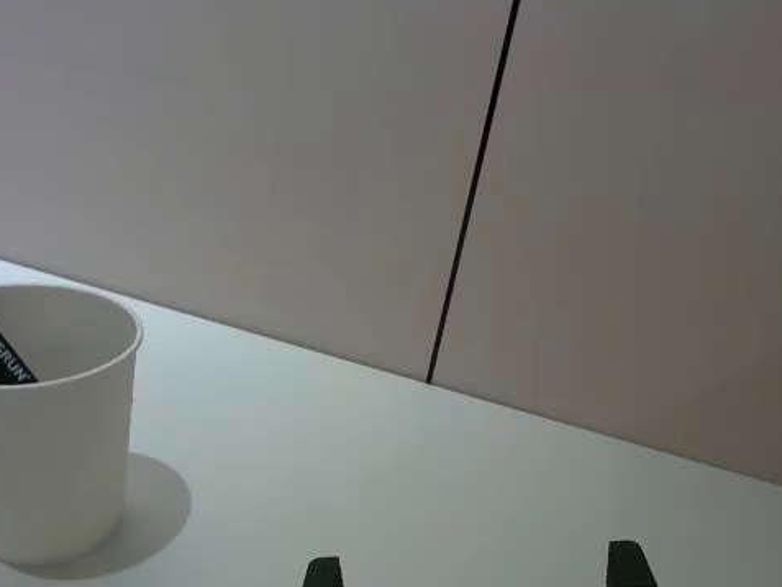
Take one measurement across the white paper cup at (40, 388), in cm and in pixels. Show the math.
Physical size ≈ 13.0 cm
Edge pixels: (40, 286), (40, 563)
Size in the image = 563 − 286 = 277 px
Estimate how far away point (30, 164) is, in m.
0.488
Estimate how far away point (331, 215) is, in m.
0.462
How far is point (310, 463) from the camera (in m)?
0.413
